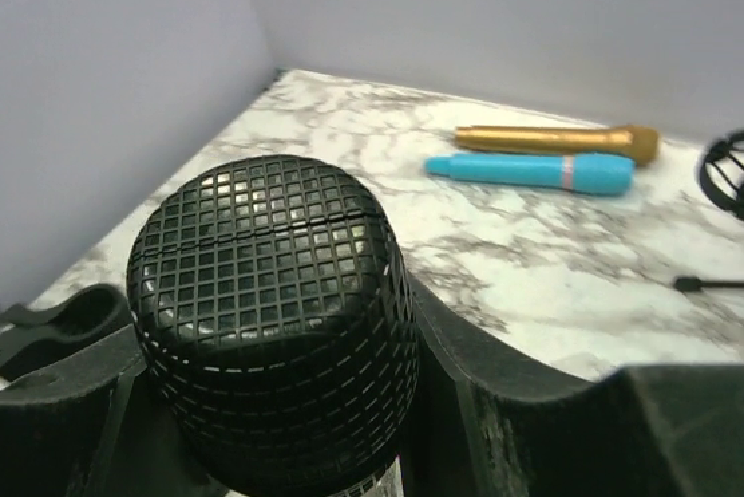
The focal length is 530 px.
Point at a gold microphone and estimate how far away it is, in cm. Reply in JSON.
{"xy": [637, 142], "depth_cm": 58.2}
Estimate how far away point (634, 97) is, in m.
0.635
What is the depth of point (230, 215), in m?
0.089
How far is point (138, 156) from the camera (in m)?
0.817
